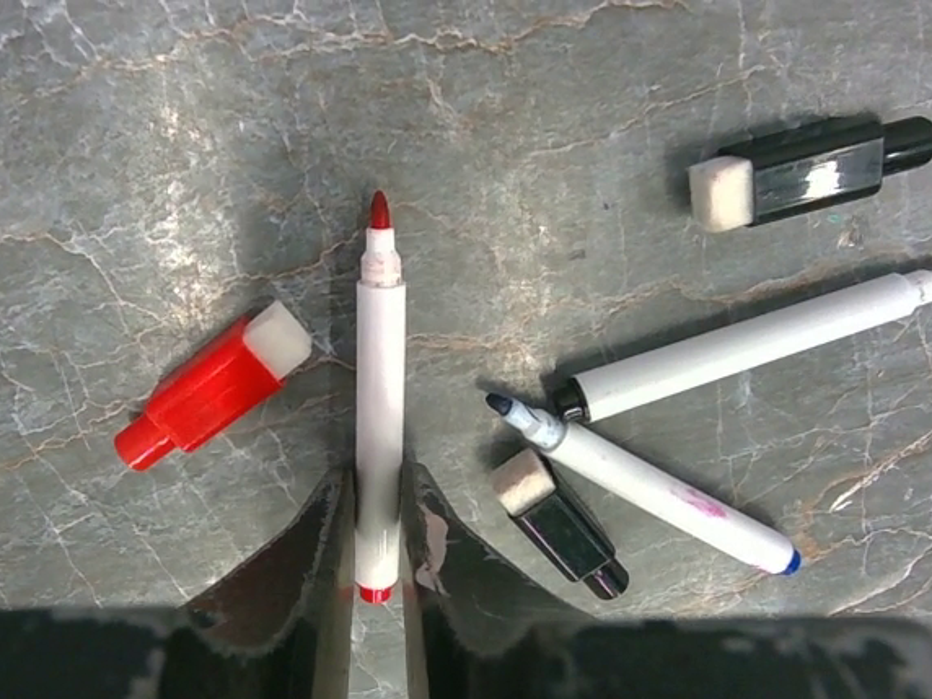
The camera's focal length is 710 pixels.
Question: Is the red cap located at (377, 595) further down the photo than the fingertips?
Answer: yes

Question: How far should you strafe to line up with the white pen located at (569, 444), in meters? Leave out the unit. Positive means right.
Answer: 0.039

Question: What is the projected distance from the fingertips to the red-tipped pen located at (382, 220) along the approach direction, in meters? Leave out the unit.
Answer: 0.020

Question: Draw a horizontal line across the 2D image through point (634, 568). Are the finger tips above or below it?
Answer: above

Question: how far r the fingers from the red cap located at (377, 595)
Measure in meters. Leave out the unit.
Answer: 0.026

